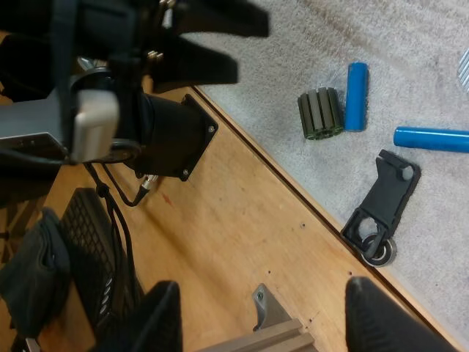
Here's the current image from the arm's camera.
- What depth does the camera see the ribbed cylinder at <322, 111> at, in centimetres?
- 43.0 cm
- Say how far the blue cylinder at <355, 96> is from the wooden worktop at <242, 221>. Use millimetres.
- 194 mm
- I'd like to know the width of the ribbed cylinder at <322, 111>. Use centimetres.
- 4.3 cm
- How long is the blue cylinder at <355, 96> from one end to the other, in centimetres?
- 6.5 cm
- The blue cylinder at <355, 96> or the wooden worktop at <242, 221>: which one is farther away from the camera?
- the wooden worktop
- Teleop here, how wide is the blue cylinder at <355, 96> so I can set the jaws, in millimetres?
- 21 mm
